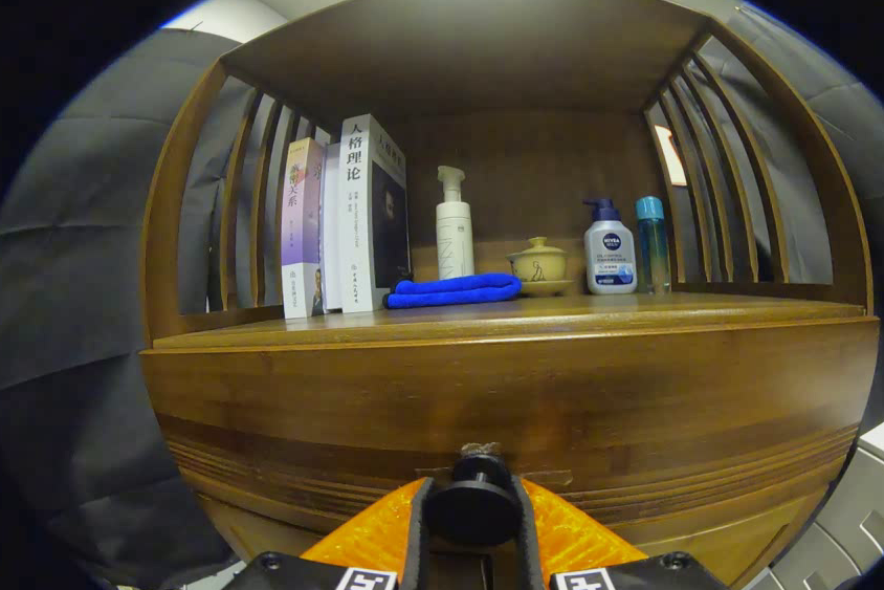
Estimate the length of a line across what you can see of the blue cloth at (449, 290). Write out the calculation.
True size ≈ 13.5 cm
Opposite edges: (387, 295), (521, 285)
Apparent size = √((521 − 387)² + (295 − 285)²) = 134 px
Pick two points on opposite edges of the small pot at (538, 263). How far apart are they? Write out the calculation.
True size ≈ 6.9 cm
Opposite edges: (508, 259), (565, 259)
Apparent size = 565 − 508 = 57 px
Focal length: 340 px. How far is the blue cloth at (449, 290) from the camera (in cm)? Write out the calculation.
Distance = focal length × true size ÷ apparent size = 340 × 13.5 ÷ 134 = 34.3 cm
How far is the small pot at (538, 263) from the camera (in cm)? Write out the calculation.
Distance = focal length × true size ÷ apparent size = 340 × 6.9 ÷ 57 = 41.2 cm
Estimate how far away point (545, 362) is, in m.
0.141
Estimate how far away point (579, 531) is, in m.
0.092
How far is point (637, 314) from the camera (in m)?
0.142
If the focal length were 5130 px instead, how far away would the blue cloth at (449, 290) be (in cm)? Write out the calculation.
Distance = focal length × true size ÷ apparent size = 5130 × 13.5 ÷ 134 = 516.8 cm
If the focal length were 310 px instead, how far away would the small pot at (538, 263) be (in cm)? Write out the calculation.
Distance = focal length × true size ÷ apparent size = 310 × 6.9 ÷ 57 = 37.5 cm
